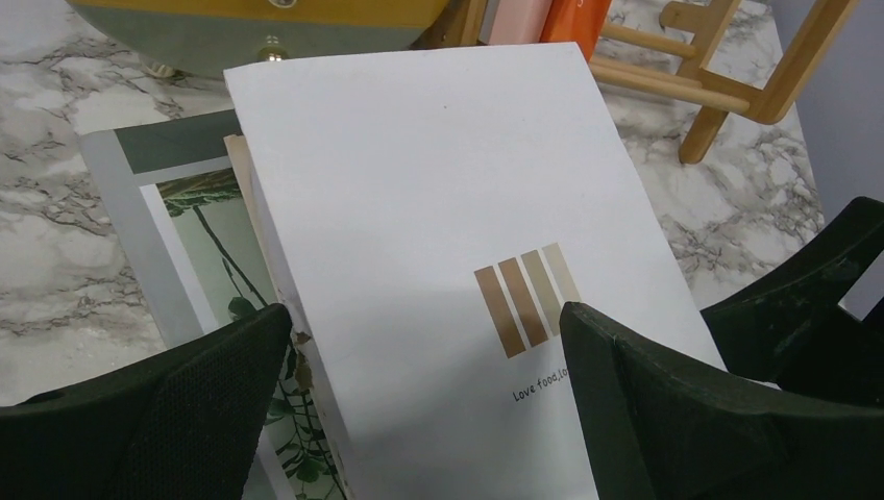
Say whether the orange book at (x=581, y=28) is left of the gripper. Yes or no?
no
